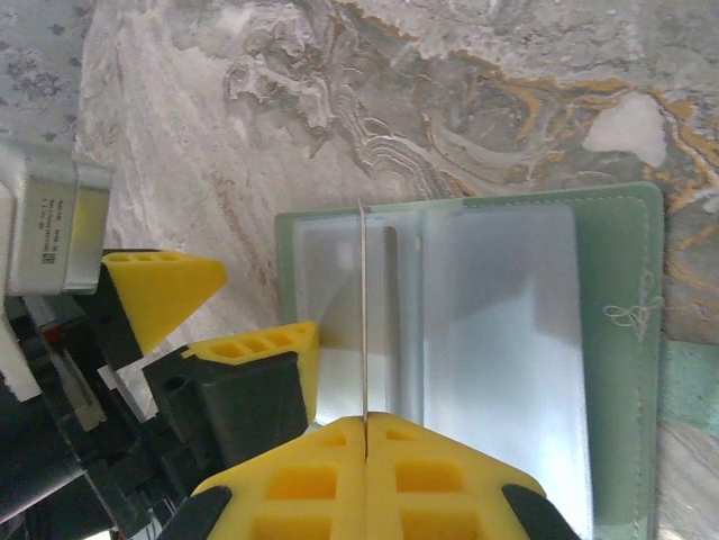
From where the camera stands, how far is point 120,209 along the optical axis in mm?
389

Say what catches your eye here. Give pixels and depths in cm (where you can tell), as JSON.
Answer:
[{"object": "card holder", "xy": [618, 281], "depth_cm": 12.4}, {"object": "credit card", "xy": [364, 315]}, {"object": "marble table", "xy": [169, 135], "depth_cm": 31.9}]

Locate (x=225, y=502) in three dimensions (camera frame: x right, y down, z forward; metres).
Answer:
(-0.019, 0.032, 0.060)

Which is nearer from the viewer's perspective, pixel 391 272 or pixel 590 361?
pixel 590 361

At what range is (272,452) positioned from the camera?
0.244 ft

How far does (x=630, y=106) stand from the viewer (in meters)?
0.12

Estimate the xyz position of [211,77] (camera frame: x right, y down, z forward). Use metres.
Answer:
(-0.094, -0.122, 0.275)

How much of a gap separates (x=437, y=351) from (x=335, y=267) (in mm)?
59

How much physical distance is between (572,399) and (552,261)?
0.137 feet

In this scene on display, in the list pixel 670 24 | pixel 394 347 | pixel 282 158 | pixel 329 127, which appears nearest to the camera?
pixel 670 24

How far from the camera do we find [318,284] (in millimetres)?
203

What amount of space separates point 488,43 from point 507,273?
79mm

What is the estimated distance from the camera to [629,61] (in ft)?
0.40

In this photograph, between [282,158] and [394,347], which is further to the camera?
[282,158]

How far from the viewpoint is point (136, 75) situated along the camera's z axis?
357mm

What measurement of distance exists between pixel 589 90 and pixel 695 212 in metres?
0.04

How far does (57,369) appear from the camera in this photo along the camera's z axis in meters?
0.14

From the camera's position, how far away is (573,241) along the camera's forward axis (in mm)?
128
